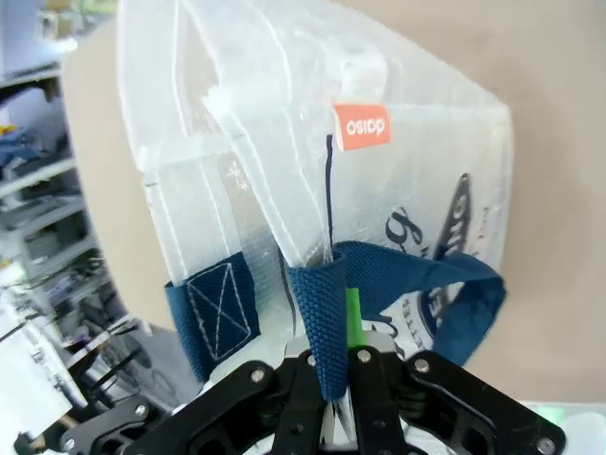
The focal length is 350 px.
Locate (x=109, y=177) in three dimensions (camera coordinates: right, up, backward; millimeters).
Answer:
(-354, 92, -567)

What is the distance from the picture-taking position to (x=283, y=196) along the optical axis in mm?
97

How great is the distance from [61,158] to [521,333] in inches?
110.68

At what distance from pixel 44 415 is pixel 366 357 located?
2.571 m

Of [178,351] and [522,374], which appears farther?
[178,351]

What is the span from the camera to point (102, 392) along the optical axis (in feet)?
8.275

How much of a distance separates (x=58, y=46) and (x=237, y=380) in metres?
2.481

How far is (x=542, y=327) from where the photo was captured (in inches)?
13.29

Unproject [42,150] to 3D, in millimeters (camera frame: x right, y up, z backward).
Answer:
(-2153, 646, -2275)

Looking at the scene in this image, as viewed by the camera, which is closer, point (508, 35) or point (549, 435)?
point (549, 435)

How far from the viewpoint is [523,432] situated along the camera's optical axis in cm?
6.7

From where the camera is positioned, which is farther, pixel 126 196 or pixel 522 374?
pixel 126 196

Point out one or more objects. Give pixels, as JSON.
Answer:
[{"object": "orange tag", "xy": [363, 127]}]

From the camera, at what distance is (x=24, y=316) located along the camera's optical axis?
1806mm

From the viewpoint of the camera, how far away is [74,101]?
540mm

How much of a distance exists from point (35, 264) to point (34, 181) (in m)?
0.574

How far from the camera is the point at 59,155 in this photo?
217.5 centimetres

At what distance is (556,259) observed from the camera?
1.000ft
